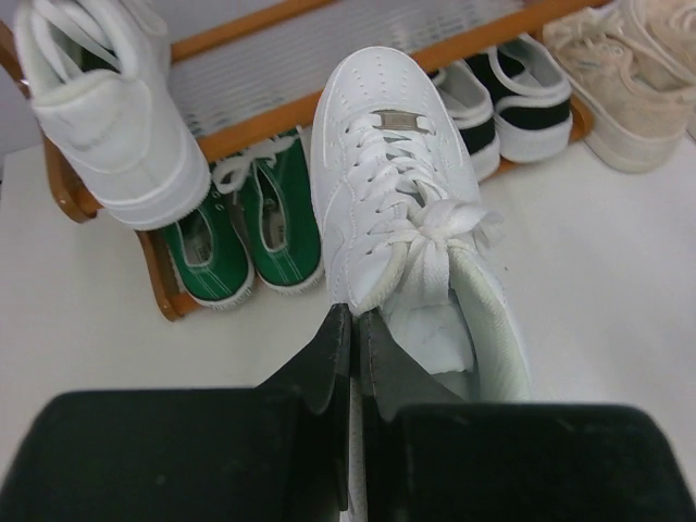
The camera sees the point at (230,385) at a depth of 40.3 cm.
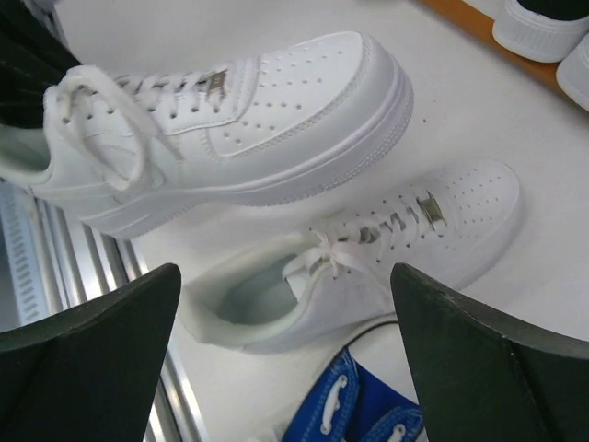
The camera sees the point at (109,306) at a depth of 9.6 cm.
